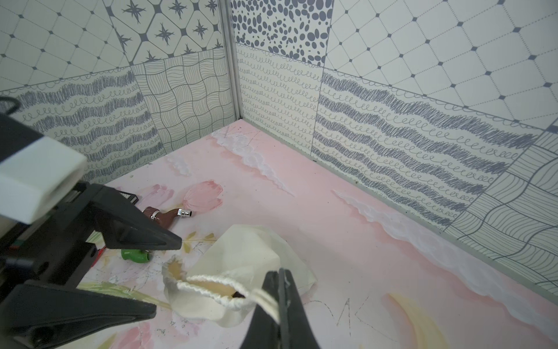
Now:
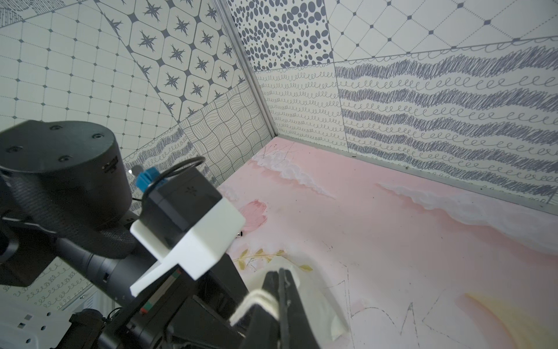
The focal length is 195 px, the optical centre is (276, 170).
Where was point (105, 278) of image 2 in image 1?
moved
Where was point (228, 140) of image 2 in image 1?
[188, 106]
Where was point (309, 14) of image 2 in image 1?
[314, 9]
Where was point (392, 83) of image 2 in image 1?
[369, 107]
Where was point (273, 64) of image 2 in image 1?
[260, 43]
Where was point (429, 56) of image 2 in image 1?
[405, 95]
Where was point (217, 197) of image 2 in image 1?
moved
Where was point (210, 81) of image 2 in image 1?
[183, 31]
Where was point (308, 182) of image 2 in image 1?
[270, 174]
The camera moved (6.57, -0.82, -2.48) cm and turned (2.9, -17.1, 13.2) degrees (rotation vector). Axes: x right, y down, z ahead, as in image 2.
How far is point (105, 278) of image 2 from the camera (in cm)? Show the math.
Same point in image 1: it moved, so can't triangulate
Depth ≈ 15.2 cm
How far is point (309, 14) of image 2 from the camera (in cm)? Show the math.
Same point in image 1: (314, 9)
Lens distortion: small, but non-square pixels can throw off triangulation
Depth ≈ 47.4 cm
